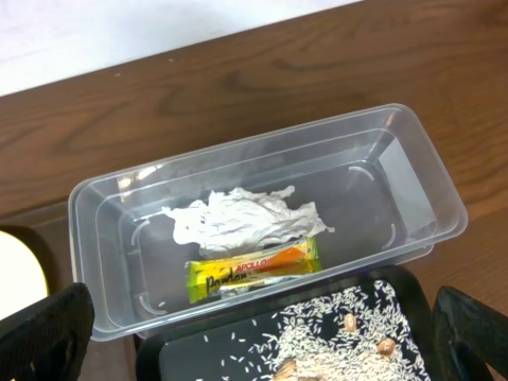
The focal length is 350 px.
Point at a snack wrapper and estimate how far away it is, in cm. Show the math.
Pixel: (259, 269)
Edges: (186, 283), (318, 253)
Apparent size = √((318 − 186)² + (283 − 253)²) = 135 px
Real size ≈ 13.5 cm
Depth = focal length × real size ÷ apparent size = 350 × 13.5 ÷ 135 = 35.0 cm
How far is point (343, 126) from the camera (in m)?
0.335
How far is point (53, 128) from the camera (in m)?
0.436
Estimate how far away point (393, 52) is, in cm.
48.0
